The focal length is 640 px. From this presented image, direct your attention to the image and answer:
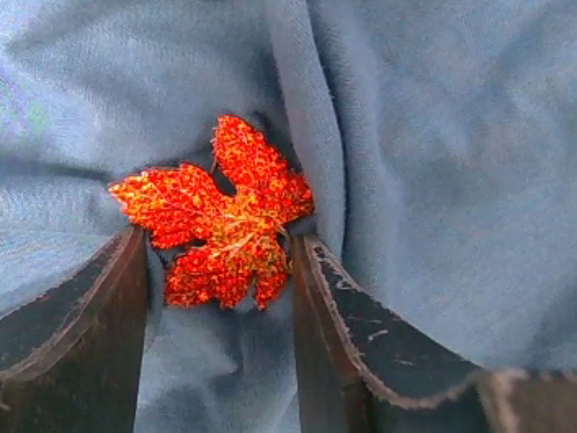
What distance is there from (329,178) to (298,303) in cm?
2.9

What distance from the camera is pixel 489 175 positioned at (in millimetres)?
145

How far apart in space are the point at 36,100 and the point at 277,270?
0.218 ft

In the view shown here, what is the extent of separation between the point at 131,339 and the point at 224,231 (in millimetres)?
37

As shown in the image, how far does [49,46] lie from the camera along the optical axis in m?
0.13

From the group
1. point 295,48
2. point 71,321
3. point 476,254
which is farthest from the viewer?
point 476,254

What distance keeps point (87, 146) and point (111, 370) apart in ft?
0.20

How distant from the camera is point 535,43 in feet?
0.44

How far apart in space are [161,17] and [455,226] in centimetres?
8.1

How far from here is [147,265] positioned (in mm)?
137

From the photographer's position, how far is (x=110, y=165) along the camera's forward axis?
143mm

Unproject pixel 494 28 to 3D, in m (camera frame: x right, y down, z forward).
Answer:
(0.043, -0.039, 0.134)

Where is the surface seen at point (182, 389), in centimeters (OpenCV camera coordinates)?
(-2.6, 4.2, 15.9)

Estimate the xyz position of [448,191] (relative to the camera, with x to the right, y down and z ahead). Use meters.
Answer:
(0.036, -0.006, 0.146)

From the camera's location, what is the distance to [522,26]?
13.3 cm

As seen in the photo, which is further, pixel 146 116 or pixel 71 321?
pixel 146 116

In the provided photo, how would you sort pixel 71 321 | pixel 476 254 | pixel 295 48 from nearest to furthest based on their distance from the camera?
pixel 71 321 → pixel 295 48 → pixel 476 254

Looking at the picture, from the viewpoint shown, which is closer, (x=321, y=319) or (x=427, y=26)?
(x=321, y=319)

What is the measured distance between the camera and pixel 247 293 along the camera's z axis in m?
0.15

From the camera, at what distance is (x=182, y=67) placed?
0.447 feet

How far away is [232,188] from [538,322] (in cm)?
7.8

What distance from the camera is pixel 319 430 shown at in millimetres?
90

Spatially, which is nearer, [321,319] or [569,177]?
[321,319]
